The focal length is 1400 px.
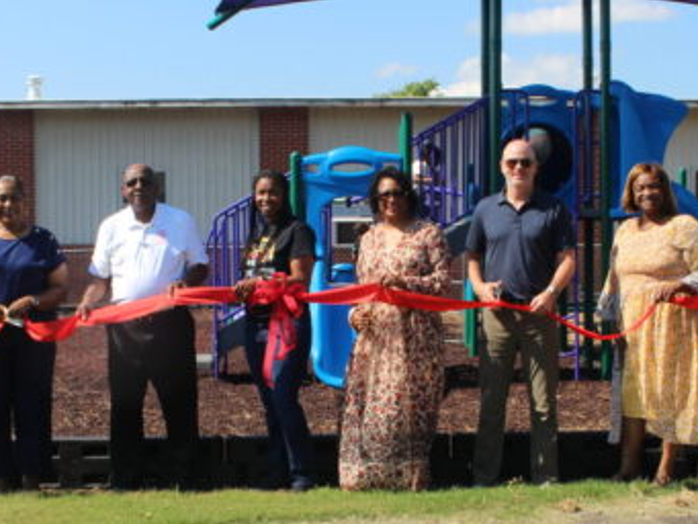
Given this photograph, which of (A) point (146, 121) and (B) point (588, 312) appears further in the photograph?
(A) point (146, 121)

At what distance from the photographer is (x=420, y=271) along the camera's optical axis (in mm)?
7681

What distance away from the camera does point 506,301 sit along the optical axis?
7.68 m

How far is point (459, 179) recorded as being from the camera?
13.4 meters

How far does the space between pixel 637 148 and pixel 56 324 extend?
577cm

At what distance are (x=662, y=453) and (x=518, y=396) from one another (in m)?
2.33

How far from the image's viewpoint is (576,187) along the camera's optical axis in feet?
38.9

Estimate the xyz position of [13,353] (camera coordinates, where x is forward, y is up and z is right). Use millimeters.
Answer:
(7741, -505, -1859)

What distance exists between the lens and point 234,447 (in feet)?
26.5

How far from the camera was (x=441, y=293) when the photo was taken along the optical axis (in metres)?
7.67

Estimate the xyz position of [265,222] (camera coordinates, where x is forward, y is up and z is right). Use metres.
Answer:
(7.99, 0.23, -0.48)

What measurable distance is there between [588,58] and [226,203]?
1791 cm

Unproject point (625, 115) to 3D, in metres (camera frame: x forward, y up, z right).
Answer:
(11.72, 1.22, 2.30)

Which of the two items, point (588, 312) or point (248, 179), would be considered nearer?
point (588, 312)

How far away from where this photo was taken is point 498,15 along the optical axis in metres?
11.3

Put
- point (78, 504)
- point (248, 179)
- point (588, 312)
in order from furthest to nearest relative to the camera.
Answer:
point (248, 179)
point (588, 312)
point (78, 504)

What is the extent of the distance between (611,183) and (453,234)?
1.42 meters

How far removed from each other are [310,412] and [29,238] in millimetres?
2830

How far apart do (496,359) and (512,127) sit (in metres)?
4.51

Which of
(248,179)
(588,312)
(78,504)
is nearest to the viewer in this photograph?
(78,504)

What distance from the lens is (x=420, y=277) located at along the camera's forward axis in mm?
7671

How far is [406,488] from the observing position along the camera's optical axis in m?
7.68
